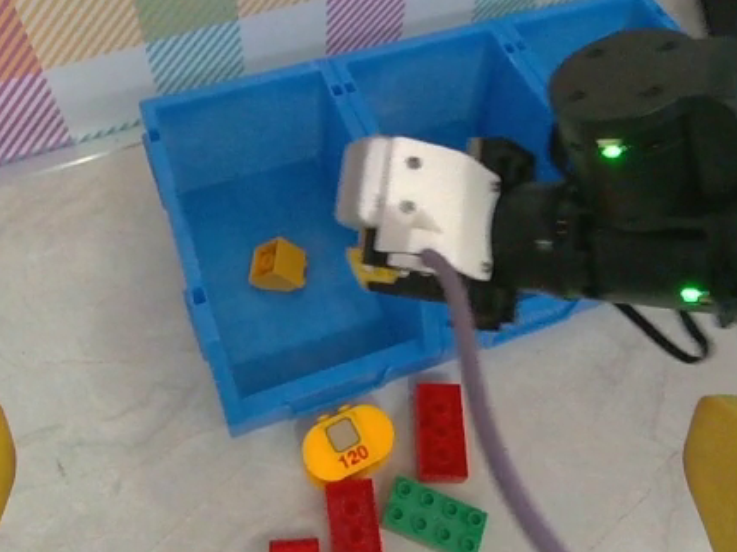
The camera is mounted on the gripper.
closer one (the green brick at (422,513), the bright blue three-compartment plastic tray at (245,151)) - The green brick
